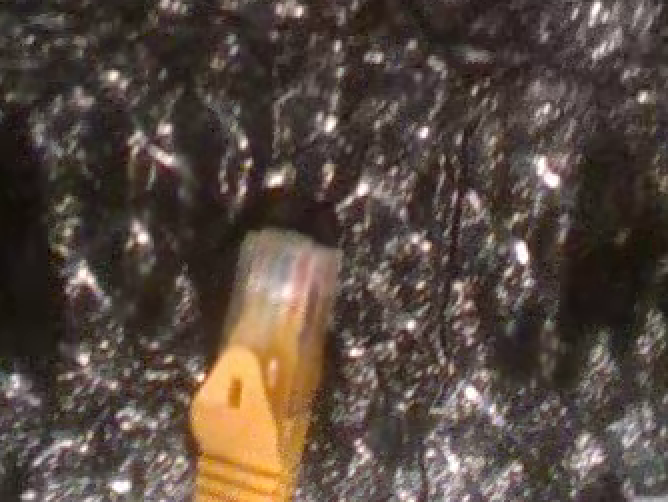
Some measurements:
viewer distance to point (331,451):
6 in.
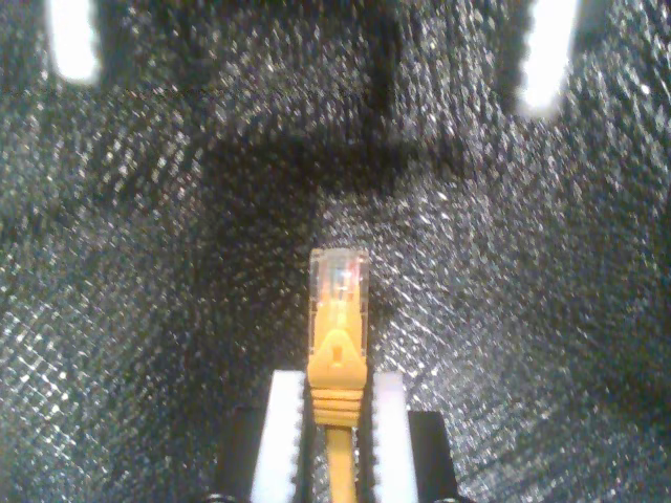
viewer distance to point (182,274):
15 in.
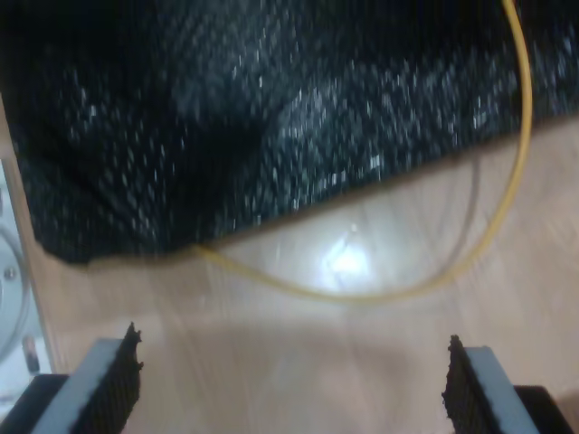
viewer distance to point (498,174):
14 in.
